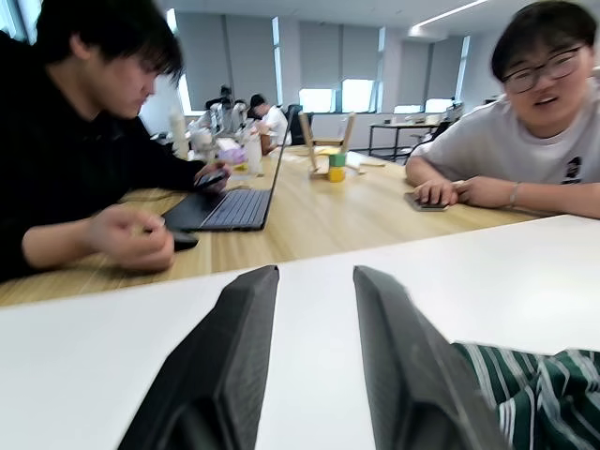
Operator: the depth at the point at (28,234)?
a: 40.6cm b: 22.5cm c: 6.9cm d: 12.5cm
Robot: a
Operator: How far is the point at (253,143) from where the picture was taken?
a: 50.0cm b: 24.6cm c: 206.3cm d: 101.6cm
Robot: d
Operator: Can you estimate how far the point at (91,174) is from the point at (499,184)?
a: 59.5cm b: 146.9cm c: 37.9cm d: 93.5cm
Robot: d
